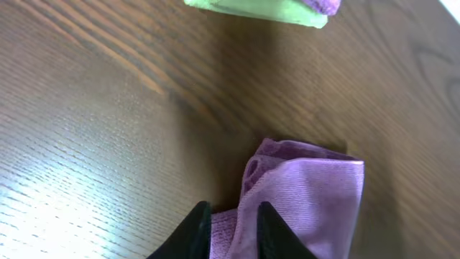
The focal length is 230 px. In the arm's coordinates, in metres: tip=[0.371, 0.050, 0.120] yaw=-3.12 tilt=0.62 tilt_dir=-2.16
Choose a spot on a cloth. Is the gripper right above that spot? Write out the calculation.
Cloth: pixel (300, 176)
Where the gripper would land: (177, 171)
Offset right in the image ≈ 0.105 m
Offset up in the image ≈ -0.004 m
Image right, in the arm's axes = (cos(yaw), sin(yaw)) = (cos(-3.12), sin(-3.12)) = (-1.000, -0.022)
Image up, in the arm's axes = (-sin(yaw), cos(yaw)) = (0.022, -1.000)
Move = offset right × image right + offset up × image up = 0.105 × (-1.000, -0.022) + (-0.004) × (0.022, -1.000) = (-0.105, 0.002) m
Target = tip + move = (0.371, 0.050) + (-0.105, 0.002) = (0.266, 0.052) m
Length of the move = √((-0.105)² + 0.002²) = 0.105 m
Lined up (within 0.02 m)? 0.105 ≥ 0.02, so no
